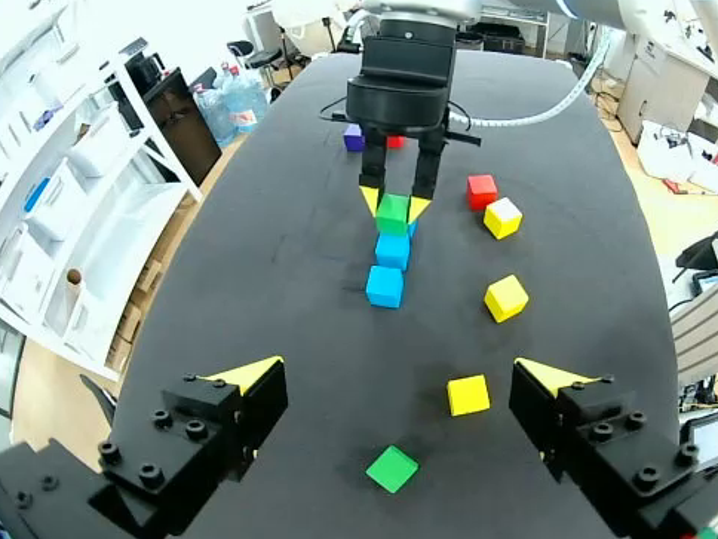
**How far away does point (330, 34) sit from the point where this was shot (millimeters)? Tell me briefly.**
Measured from the camera, point (330, 34) is 1616 mm away.

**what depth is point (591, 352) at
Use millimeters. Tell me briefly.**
In camera coordinates, point (591, 352) has a depth of 245 mm.

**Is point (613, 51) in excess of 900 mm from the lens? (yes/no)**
yes

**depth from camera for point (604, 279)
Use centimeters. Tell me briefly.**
The distance between the lens and point (604, 279) is 27.7 cm.

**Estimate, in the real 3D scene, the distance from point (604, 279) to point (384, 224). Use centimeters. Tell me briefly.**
Point (604, 279) and point (384, 224) sit about 26.2 cm from each other.

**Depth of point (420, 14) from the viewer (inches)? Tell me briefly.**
Point (420, 14) is at a depth of 6.5 in.

